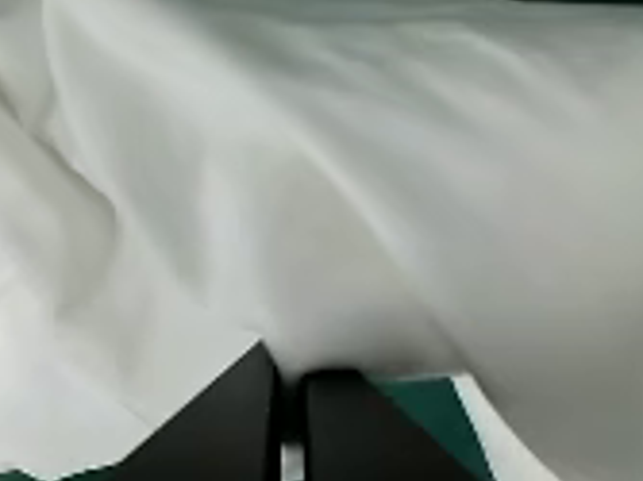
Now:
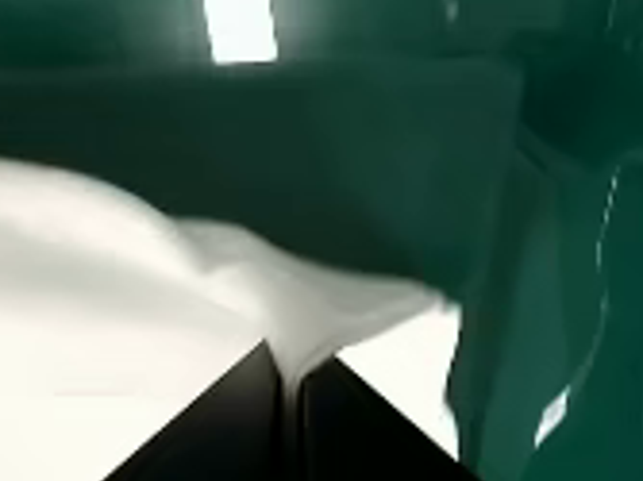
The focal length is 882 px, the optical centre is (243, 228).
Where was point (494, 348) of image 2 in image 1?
out of view
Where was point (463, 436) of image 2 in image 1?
out of view
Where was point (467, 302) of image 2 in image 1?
out of view
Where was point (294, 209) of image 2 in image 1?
out of view
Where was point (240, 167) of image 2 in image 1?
out of view
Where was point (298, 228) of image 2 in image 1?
out of view
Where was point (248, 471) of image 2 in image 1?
on the gripper
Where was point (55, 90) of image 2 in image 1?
out of view
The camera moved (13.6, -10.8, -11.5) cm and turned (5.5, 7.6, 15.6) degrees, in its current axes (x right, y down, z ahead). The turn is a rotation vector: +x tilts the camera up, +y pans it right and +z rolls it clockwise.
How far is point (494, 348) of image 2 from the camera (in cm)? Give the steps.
Match in image 1: out of view, so can't triangulate
Depth: about 25.3 cm
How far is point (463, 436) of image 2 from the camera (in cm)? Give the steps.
Match in image 1: out of view, so can't triangulate
Depth: about 26.5 cm
